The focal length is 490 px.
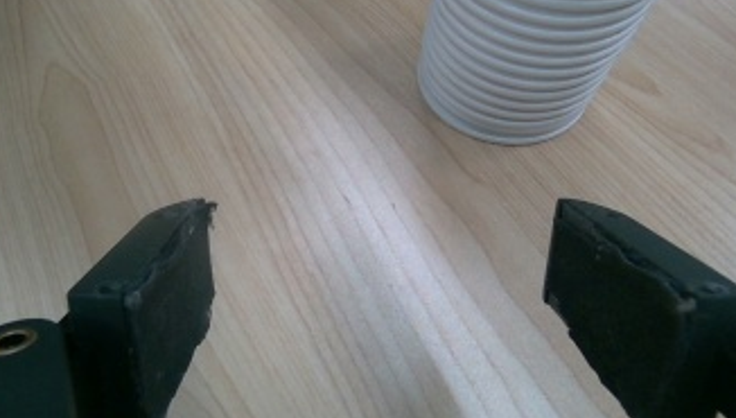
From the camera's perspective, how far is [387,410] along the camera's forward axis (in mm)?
149

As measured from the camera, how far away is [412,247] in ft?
0.578

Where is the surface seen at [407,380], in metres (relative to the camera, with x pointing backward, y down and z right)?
(-0.154, 0.053, 0.012)

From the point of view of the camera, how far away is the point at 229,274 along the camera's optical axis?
0.168 metres

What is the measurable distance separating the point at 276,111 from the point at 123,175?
0.066 meters

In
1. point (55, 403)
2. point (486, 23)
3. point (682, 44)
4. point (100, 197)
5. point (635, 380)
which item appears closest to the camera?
point (55, 403)

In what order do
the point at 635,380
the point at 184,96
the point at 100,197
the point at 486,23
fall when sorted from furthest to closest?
the point at 184,96, the point at 100,197, the point at 486,23, the point at 635,380

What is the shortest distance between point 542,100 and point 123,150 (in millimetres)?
162

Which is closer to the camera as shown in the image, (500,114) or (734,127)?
(500,114)

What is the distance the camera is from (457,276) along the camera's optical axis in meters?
0.171

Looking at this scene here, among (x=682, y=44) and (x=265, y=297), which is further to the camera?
(x=682, y=44)

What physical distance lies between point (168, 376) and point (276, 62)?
6.71 inches

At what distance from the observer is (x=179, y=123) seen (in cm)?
19.9

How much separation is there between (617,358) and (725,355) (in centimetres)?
1.6

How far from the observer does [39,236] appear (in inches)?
6.77

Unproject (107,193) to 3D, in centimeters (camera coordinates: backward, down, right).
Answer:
(-18.2, -0.6, -10.0)

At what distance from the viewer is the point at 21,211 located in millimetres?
176

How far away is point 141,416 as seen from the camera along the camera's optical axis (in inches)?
2.61

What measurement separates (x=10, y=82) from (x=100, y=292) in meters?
0.201

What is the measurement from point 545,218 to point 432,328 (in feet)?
0.199

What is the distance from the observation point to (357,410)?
5.87 inches

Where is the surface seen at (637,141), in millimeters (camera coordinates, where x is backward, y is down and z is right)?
(-203, -27, 108)
